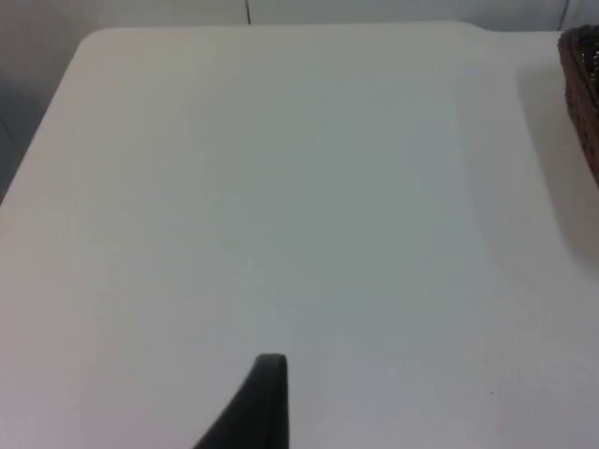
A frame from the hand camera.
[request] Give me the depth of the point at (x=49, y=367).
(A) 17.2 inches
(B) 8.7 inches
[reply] (A) 17.2 inches
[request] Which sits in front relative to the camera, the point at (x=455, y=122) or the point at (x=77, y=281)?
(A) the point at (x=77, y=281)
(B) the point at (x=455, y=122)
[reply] (A) the point at (x=77, y=281)
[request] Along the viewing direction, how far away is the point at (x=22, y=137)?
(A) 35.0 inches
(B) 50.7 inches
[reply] (A) 35.0 inches
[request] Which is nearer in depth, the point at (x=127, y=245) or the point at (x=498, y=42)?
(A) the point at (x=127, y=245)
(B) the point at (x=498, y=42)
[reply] (A) the point at (x=127, y=245)
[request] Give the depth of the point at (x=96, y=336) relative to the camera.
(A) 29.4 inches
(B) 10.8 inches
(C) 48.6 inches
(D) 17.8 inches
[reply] (D) 17.8 inches
